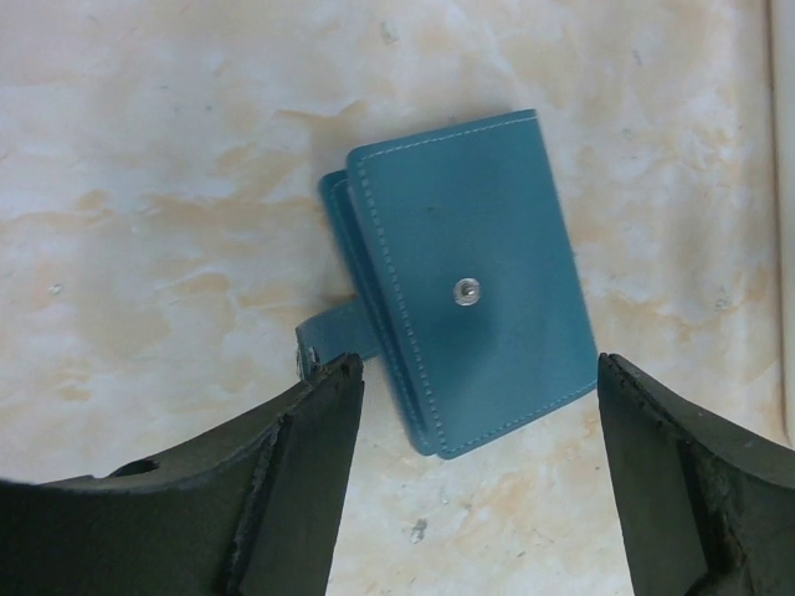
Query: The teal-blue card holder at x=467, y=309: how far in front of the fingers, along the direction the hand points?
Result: 1.2 in or so.
